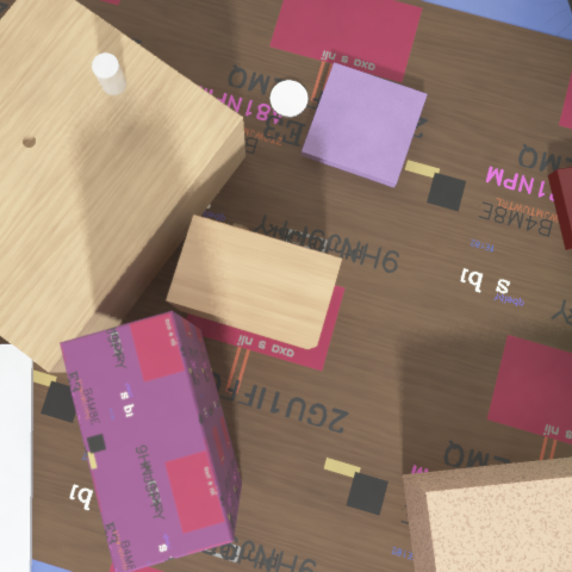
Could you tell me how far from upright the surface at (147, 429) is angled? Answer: Approx. 90 degrees
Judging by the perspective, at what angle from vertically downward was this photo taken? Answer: Approx. 8 degrees
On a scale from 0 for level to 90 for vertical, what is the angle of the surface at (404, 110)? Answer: Approx. 0 degrees
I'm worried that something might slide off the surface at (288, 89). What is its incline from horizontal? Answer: Approx. 0 degrees
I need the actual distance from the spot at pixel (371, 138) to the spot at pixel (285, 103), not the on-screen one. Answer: Approx. 5 cm
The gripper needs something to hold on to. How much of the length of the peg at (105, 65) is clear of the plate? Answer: Approx. 2 cm
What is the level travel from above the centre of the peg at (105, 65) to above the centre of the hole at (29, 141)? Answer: Approx. 5 cm
